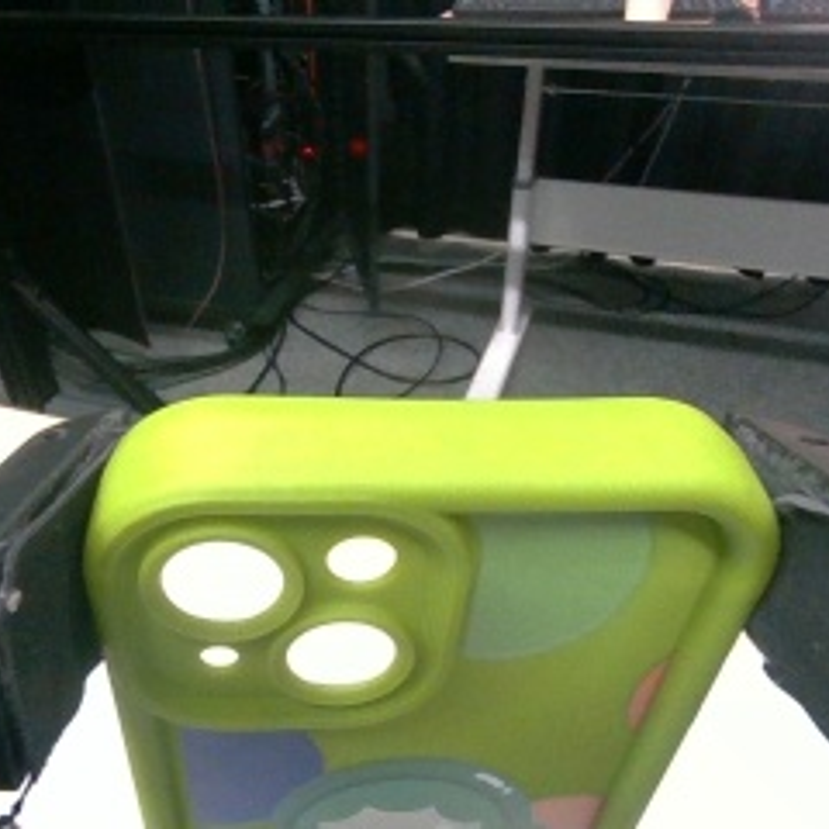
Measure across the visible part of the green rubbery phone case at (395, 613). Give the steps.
Physical span ≈ 7.0 cm
Edge pixels: (98, 613), (747, 613)
Apparent span = 747 − 98 = 649 px
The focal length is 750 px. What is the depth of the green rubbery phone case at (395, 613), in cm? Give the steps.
Depth = focal length × physical span ÷ apparent span = 750 × 7.0 ÷ 649 = 8.1 cm
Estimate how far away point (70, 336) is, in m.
1.550
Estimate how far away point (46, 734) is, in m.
0.074
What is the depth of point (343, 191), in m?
2.075
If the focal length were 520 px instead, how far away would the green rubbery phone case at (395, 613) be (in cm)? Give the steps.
Depth = focal length × physical span ÷ apparent span = 520 × 7.0 ÷ 649 = 5.6 cm
